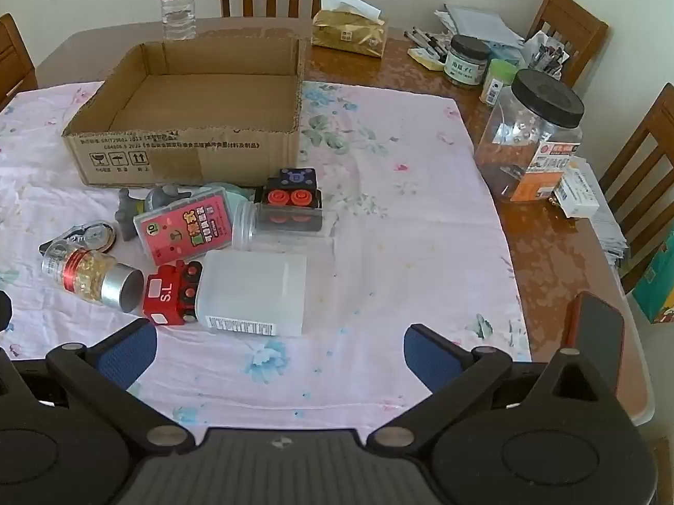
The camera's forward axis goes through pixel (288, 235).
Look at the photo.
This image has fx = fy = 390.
<question>Estimate the camera-relative 3D coordinates of the red toy train. Units: centimeters. Axes: x right, y down, z forward.</question>
<answer>[-9.0, 4.6, 30.5]</answer>
<question>What is the 3D position of the tissue pack relative to the camera, given as x, y, z in centimeters with axes x right, y down, z forward?</question>
<answer>[11.9, -36.6, 60.4]</answer>
<question>Relative to the camera, what is the 3D location of the capsule bottle? Give three values in centimeters along the axes x right, y down, z forward.</question>
<answer>[-15.9, 3.3, 29.7]</answer>
<question>quick one: x, y, z of the phone from the camera in centimeters? axes x right, y down, z forward.</question>
<answer>[32.3, 10.8, 28.5]</answer>
